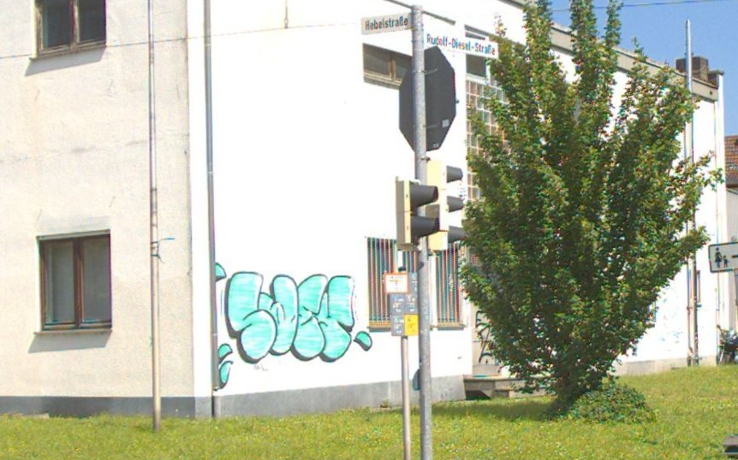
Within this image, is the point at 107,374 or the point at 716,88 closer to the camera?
the point at 107,374

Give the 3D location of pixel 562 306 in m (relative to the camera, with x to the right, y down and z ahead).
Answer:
(2.70, 1.02, 19.14)

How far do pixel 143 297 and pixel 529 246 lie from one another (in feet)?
20.3

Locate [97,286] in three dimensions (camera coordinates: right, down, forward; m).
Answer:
(-4.33, 0.88, 22.81)

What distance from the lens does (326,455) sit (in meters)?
15.8

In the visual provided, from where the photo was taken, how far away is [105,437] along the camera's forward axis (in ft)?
57.7

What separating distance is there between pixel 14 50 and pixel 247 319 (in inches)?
229

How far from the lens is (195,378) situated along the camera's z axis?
2092cm

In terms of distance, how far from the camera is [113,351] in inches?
863

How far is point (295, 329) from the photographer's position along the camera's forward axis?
22879mm

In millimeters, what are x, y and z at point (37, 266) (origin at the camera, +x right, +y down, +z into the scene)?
(-5310, 577, 23082)

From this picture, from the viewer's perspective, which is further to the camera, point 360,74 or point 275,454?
point 360,74

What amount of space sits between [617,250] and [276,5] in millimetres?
7469

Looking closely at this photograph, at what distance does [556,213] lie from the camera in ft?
61.3

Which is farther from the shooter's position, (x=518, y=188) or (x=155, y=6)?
(x=155, y=6)

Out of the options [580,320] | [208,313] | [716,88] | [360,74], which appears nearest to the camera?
[580,320]

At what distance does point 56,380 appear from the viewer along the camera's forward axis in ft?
74.4

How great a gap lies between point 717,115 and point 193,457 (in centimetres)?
2902

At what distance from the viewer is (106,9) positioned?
22182 millimetres

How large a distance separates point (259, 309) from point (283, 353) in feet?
2.99

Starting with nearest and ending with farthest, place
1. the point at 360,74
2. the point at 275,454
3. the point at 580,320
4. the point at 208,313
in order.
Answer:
the point at 275,454, the point at 580,320, the point at 208,313, the point at 360,74

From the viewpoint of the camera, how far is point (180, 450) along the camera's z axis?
54.0 ft

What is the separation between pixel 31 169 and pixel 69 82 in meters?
1.56
